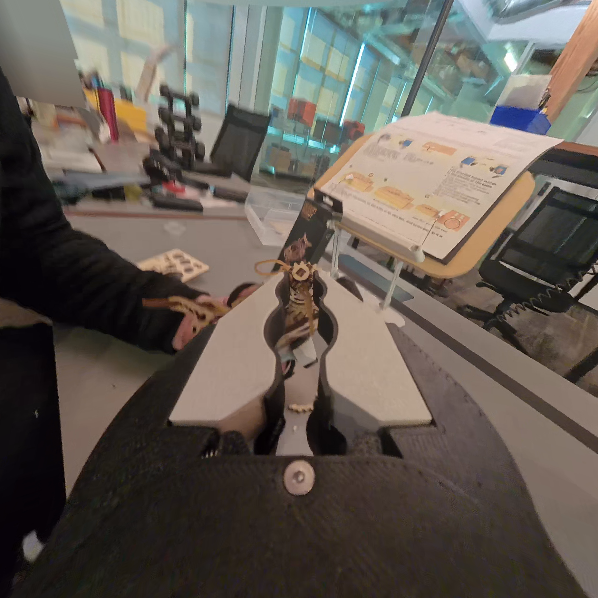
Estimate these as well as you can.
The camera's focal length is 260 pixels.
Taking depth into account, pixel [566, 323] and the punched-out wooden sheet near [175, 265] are 379.0cm apart.
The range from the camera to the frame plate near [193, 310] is 29.2cm.
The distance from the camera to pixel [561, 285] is 124.7cm.
